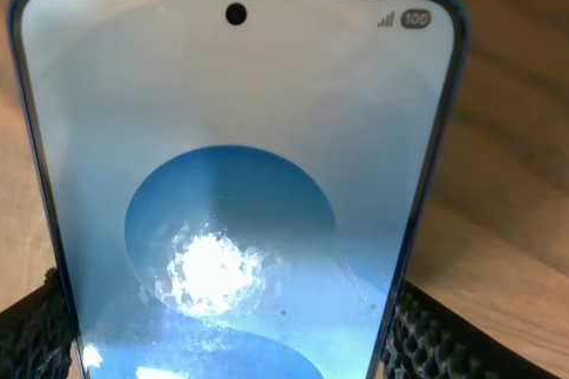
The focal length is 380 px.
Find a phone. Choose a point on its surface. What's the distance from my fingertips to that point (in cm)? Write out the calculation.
Where the fingertips would meet: at (226, 303), depth ≈ 9.5 cm
Phone: at (239, 97), depth ≈ 6.8 cm
Ahead = object depth - fingertip depth = 6.8 - 9.5 = -2.7 cm
Right of the fingertips ≈ 0.3 cm
Down from the fingertips ≈ -4.6 cm
Distance = √(ahead² + right² + down²) = √((-2.7)² + 0.3² + (-4.6)²) = 5.3 cm
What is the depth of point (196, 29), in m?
0.06
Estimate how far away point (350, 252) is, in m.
0.08
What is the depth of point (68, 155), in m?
0.07
